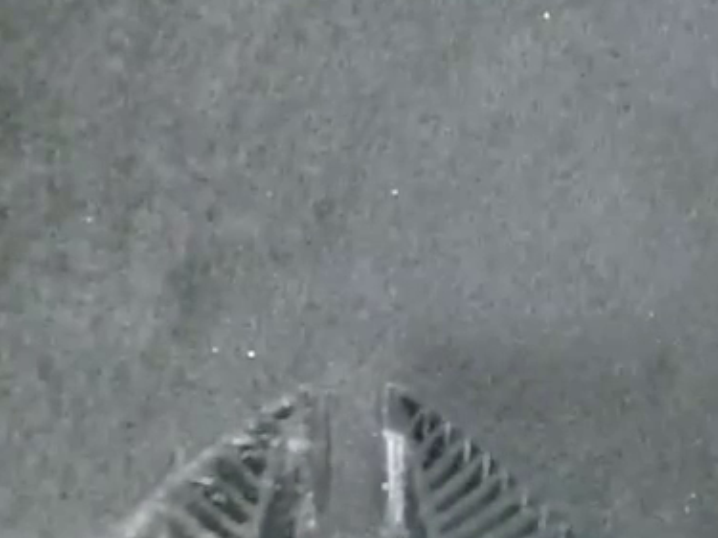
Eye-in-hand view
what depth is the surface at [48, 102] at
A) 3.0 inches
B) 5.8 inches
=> B)
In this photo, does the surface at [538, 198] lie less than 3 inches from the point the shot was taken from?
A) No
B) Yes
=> A)
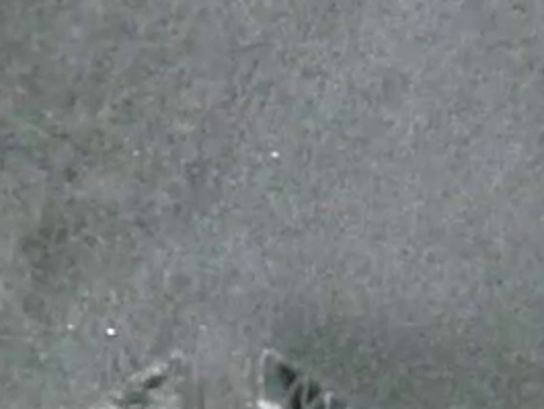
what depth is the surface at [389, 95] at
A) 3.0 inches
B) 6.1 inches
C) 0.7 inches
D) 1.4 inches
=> B)
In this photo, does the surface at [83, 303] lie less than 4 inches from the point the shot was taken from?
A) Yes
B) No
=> B)
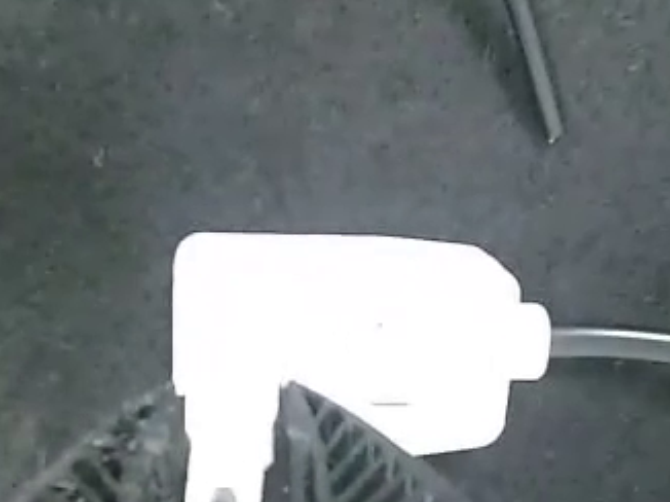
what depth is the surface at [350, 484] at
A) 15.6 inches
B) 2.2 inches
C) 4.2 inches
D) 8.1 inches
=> C)
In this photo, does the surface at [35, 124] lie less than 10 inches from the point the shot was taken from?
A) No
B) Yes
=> B)
